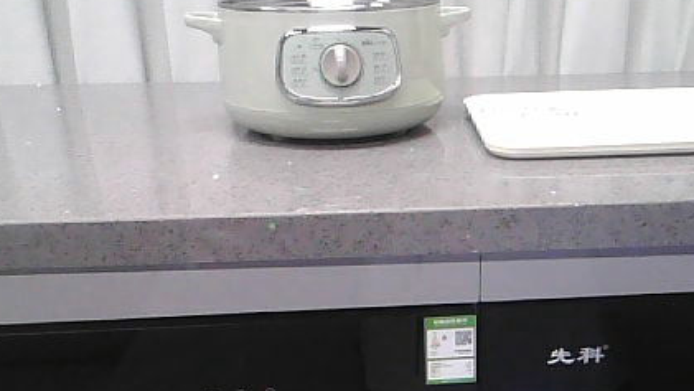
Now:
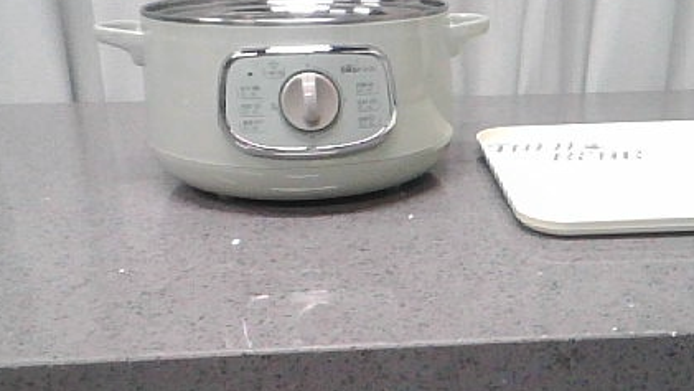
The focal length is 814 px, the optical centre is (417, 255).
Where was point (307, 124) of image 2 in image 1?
[338, 81]
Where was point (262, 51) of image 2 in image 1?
[306, 31]
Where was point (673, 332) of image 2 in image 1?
[576, 204]
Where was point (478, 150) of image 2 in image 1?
[465, 111]
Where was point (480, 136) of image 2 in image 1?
[466, 100]
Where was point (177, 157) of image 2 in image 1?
[245, 108]
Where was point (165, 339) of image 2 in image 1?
[252, 207]
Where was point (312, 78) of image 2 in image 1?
[342, 48]
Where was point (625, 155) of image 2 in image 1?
[575, 113]
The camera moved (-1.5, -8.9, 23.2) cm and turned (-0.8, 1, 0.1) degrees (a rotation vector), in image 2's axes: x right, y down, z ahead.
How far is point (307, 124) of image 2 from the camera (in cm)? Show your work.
In image 1: (338, 81)
Lens distortion: small
Without the rotation = (338, 81) rotated by (0.8, -1, -0.1) degrees = (323, 69)
Shift in y = 69 − 124 = -55 px
Pixels from centre = 69 − 255 = -186 px
Depth = (focal length × move down − pixels from centre × move ahead) ÷ shift = (814 × (-8.9) − (-186) × 23.2) ÷ (-55) = (-7244.6 − (-4315.2)) ÷ (-55) = -2929.4 ÷ (-55) = 53.3 cm
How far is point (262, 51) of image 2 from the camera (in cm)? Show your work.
In image 1: (306, 31)
Lens distortion: small
Without the rotation = (306, 31) rotated by (0.8, -1, -0.1) degrees = (291, 18)
Shift in y = 18 − 51 = -33 px
Pixels from centre = 18 − 255 = -237 px
Depth = (focal length × move down − pixels from centre × move ahead) ÷ shift = (814 × (-8.9) − (-237) × 23.2) ÷ (-33) = (-7244.6 − (-5498.4)) ÷ (-33) = -1746.2 ÷ (-33) = 52.9 cm
